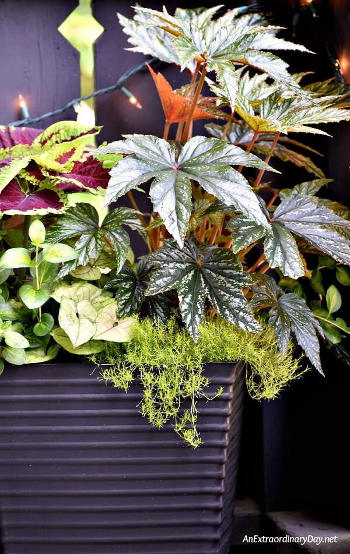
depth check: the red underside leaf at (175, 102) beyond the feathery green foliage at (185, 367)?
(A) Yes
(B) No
A
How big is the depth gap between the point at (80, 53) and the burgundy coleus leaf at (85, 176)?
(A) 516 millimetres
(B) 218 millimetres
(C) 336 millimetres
B
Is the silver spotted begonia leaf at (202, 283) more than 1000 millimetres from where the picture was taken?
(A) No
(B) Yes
A
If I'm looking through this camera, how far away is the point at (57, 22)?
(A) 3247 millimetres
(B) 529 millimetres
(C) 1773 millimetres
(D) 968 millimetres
D
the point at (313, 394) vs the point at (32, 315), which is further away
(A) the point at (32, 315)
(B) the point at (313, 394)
B
